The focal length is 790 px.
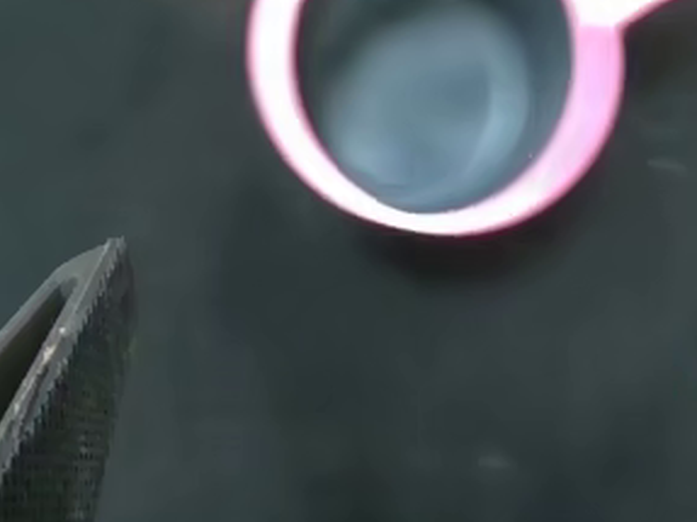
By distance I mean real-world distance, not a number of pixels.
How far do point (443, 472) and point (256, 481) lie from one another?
2.38 inches

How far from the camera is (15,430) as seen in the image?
84mm

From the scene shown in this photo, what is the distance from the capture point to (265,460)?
24.4 cm

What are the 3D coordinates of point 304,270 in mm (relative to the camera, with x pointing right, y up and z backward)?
(-14, -3, -247)

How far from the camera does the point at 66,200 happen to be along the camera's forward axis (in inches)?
9.45

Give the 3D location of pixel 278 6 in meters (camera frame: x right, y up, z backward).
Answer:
(-0.017, 0.063, -0.195)

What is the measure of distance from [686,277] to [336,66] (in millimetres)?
136

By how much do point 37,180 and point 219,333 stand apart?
0.07 metres

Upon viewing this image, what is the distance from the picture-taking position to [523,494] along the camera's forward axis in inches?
10.29

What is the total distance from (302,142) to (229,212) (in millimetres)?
56

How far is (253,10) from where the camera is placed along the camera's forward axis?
0.24 m

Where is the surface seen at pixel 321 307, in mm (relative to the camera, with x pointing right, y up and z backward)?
(-8, -15, -247)

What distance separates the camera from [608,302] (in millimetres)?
259

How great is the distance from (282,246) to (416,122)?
58 mm

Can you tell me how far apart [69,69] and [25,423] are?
0.18 metres

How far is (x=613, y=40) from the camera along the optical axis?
0.673 feet

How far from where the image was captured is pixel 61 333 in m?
0.10

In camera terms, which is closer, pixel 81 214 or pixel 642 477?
pixel 81 214

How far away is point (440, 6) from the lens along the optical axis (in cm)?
24.8
